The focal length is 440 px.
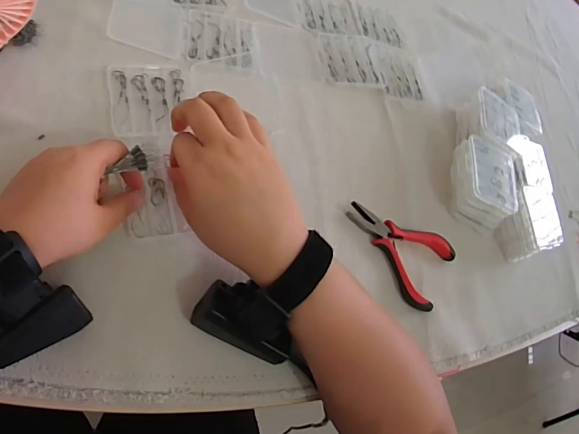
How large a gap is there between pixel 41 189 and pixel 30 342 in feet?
0.319

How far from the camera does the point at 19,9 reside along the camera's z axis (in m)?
0.255

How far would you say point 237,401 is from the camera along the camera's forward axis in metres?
0.296

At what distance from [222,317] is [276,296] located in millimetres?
38

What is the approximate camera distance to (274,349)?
290 millimetres

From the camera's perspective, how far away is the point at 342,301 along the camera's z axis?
0.269 metres

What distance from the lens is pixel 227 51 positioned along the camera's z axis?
1.279 feet

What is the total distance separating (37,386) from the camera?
23.8 centimetres

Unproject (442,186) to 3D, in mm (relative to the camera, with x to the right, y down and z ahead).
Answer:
(165, -27, 447)

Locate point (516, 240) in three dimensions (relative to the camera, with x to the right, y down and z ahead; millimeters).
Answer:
(261, 35, 446)

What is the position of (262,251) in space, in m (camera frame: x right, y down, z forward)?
(-0.016, 0.021, 0.266)

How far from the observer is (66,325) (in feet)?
0.788

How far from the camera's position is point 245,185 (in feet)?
0.869

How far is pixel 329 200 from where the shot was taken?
386mm
